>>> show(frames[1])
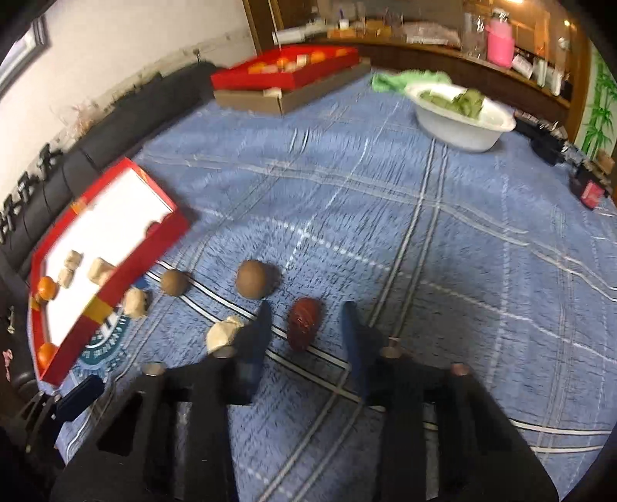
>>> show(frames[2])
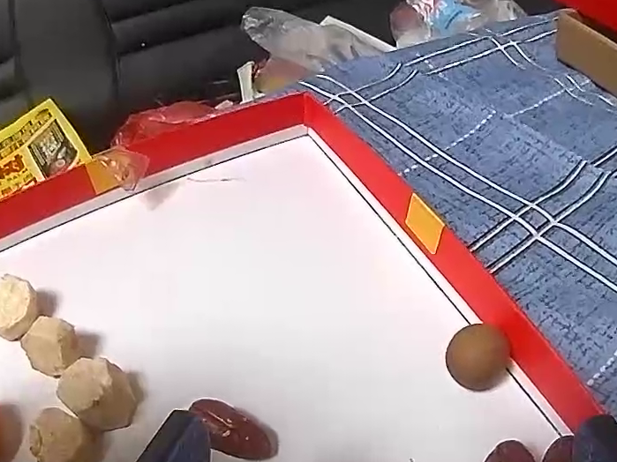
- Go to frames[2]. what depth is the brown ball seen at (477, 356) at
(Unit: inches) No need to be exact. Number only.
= 8
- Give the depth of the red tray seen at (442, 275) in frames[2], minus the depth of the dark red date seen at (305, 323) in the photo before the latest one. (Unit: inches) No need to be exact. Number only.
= 4
